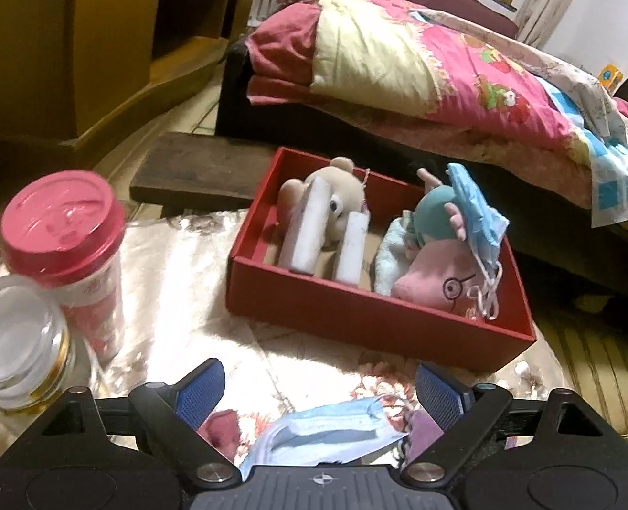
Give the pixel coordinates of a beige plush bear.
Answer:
(338,191)

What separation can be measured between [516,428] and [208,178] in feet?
1.44

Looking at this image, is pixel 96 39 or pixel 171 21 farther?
pixel 171 21

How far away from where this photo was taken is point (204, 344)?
281 millimetres

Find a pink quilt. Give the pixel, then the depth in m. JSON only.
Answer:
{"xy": [442, 68], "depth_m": 0.462}

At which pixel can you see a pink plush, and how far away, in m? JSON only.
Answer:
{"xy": [442, 282], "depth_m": 0.310}

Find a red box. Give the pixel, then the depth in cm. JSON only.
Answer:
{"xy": [371, 310], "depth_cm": 28.1}

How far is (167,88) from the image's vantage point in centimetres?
92.6

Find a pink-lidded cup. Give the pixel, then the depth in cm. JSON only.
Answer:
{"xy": [68, 249], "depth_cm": 14.9}

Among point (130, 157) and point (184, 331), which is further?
point (130, 157)

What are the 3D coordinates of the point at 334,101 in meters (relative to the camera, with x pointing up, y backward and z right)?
(0.230, -0.500, 0.029)

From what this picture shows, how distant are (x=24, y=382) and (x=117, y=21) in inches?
31.40

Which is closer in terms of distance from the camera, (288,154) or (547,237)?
(288,154)

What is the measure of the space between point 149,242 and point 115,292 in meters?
0.14

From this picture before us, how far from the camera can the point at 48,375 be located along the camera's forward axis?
12.0cm

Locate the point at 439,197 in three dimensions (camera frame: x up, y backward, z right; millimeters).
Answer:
(61, -352, 129)

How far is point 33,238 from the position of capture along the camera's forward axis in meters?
0.14

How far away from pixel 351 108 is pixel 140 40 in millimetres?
625

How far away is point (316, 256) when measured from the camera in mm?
277

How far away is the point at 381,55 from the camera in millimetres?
455

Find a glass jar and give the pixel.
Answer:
[13, 344]

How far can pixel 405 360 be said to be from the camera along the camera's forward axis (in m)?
0.32

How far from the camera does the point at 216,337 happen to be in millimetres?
287
